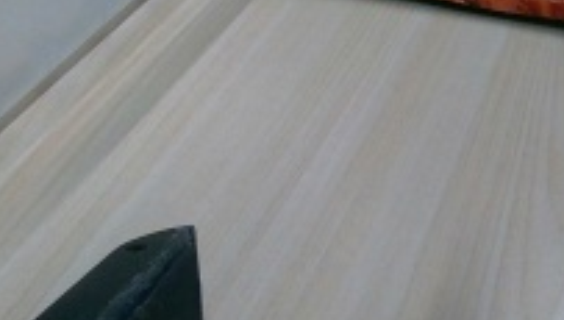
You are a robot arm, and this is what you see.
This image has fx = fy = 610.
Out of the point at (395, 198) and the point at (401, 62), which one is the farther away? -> Depth comparison of the point at (395, 198) and the point at (401, 62): the farther is the point at (401, 62).
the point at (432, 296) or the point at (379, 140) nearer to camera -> In the depth comparison of the point at (432, 296) and the point at (379, 140), the closer one is the point at (432, 296).
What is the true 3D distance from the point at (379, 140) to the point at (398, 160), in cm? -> The direct distance between the point at (379, 140) and the point at (398, 160) works out to 1 centimetre.
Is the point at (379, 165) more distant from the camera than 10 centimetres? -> yes
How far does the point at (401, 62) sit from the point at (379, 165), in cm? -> Straight-line distance, the point at (379, 165) to the point at (401, 62): 5 centimetres.
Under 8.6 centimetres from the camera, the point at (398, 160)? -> no
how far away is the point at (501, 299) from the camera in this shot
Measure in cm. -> Relative to the camera, the point at (501, 299) sits at a depth of 16 centimetres.
